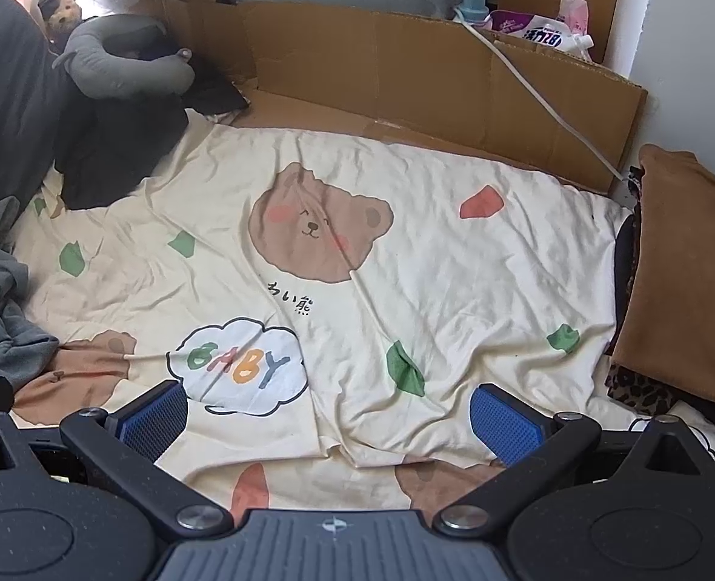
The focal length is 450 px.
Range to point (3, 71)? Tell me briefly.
23.2 inches from the camera.
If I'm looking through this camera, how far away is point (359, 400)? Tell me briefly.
About 20.5 inches.
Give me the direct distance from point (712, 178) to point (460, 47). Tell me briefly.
It comes to 17.8 inches.
